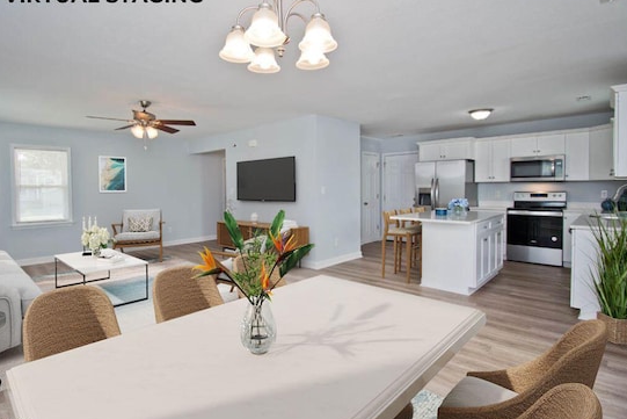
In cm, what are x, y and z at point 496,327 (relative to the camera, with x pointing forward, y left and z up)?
(340, -164, -106)

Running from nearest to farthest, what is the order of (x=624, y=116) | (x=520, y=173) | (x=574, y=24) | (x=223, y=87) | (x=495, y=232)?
(x=574, y=24), (x=624, y=116), (x=223, y=87), (x=495, y=232), (x=520, y=173)

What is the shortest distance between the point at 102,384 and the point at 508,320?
358cm

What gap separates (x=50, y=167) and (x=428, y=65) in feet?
21.7

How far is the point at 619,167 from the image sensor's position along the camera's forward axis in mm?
3264

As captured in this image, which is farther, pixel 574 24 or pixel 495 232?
pixel 495 232

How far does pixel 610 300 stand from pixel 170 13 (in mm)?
4076

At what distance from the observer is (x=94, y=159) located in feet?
22.5

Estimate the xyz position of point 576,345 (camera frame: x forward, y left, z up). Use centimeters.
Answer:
(135, -92, -48)

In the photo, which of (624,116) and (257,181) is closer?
(624,116)

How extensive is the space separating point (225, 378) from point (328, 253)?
197 inches

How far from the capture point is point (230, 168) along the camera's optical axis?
7.38 meters

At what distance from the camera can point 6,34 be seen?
8.19 feet

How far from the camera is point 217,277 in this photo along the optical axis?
3.22m

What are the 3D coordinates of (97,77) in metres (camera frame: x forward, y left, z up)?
(3.52, 2.19, 1.34)

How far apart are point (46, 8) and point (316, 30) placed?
1.85m

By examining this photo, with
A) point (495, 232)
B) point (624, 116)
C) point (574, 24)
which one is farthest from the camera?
point (495, 232)

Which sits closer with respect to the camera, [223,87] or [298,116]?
[223,87]

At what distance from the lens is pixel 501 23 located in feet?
8.61

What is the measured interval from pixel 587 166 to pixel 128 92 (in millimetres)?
6677

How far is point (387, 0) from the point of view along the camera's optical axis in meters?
2.24

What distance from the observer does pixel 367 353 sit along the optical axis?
1.26m

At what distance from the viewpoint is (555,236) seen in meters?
5.95
